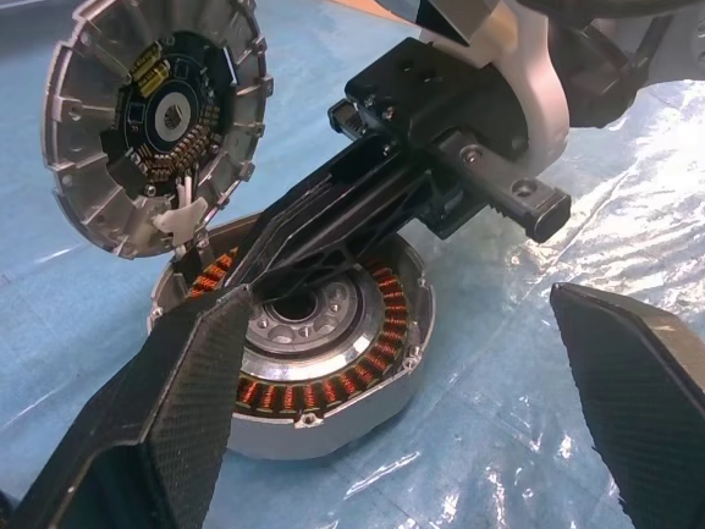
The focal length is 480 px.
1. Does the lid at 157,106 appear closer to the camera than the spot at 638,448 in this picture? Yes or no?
no
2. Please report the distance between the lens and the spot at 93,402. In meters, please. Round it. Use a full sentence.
The spot at 93,402 has a depth from the camera of 0.07 meters.
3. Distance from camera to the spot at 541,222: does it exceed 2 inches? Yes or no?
yes
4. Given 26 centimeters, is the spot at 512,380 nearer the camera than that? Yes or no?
yes
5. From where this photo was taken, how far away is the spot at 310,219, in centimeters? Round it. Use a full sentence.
Relative to the camera, the spot at 310,219 sits at a depth of 14 centimeters.
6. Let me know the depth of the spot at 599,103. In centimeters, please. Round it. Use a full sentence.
The spot at 599,103 appears at a camera distance of 15 centimeters.
